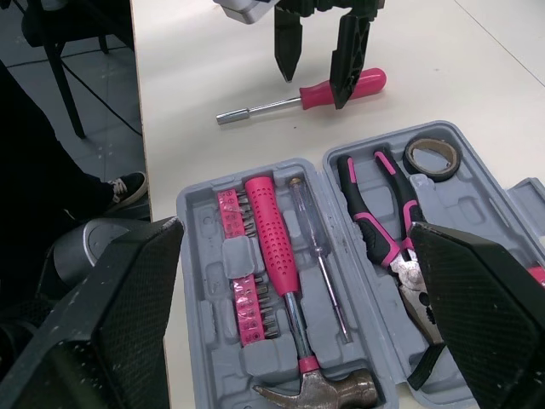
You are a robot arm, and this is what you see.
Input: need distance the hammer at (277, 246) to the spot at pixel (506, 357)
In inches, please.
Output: 7.3
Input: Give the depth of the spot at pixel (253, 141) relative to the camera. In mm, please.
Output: 323
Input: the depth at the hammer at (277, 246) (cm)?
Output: 24.3
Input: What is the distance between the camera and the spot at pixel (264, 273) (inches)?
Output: 9.6
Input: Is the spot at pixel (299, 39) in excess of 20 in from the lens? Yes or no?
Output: no
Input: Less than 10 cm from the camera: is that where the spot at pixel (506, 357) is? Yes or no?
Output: yes
